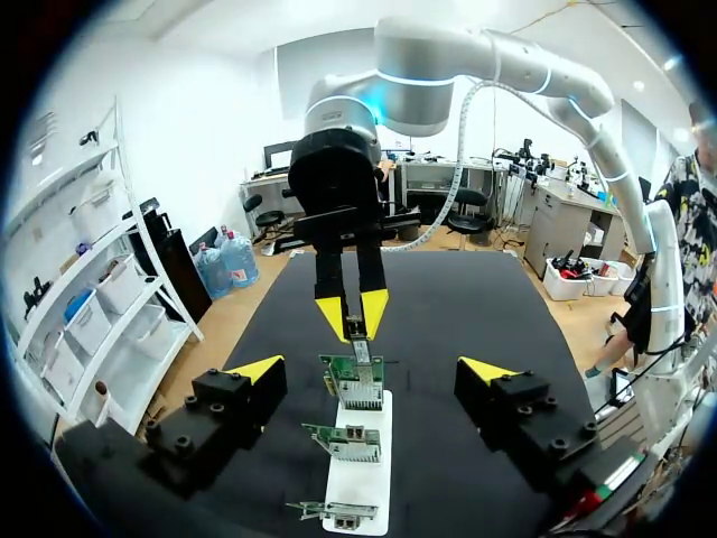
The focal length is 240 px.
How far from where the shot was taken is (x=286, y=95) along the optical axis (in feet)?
7.389

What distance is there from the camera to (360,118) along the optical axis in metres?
0.220

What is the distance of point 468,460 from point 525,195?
2.814 metres

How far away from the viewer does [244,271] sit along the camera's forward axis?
6.010 ft

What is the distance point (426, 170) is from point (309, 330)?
259.8 centimetres

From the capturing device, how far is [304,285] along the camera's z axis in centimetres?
57.2

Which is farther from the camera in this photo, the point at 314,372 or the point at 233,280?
the point at 233,280

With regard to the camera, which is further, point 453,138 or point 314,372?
point 453,138

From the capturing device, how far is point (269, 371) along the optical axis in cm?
8.9

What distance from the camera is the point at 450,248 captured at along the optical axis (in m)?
2.193

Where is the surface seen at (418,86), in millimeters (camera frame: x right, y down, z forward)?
(55, -210, 199)

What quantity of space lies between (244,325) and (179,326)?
0.524 metres

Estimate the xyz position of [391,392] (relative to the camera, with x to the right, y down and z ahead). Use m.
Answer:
(0.034, 0.183, 0.331)

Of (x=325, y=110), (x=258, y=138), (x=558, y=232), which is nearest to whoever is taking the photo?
(x=325, y=110)

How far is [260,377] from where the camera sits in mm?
81

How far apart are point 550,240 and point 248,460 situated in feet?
6.886

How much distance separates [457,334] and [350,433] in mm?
313

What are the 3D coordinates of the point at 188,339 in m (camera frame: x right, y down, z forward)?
(-1.374, 0.493, 1.356)

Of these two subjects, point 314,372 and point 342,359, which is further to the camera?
point 314,372

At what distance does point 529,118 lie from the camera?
196.0 centimetres

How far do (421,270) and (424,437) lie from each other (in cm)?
40.4

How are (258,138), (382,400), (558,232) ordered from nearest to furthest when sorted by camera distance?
(382,400)
(558,232)
(258,138)

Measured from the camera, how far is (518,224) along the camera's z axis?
7.953 feet
